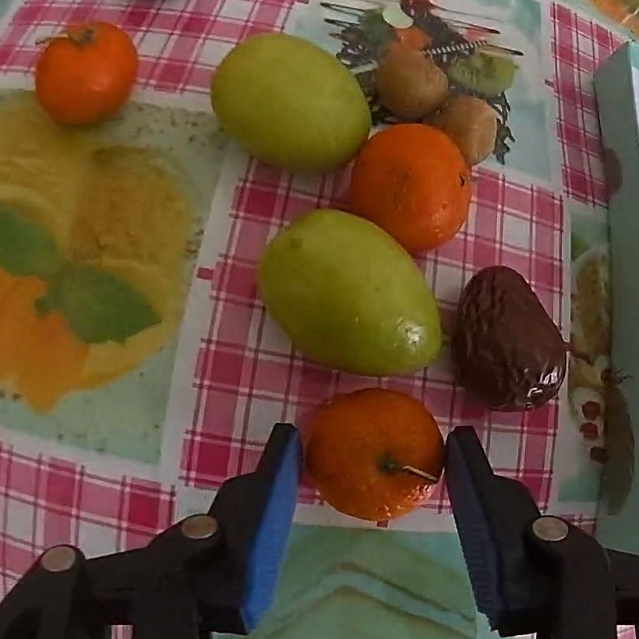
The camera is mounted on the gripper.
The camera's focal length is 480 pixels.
Leave the rightmost of the two items and take the other. Which one gets taken, the dark avocado at <507, 340> or the green mango at <350, 301>?
the green mango

If the green mango at <350, 301> and the dark avocado at <507, 340> exchange spots in this image, where does the dark avocado at <507, 340> sit relative to the green mango at <350, 301>, right or left?
left

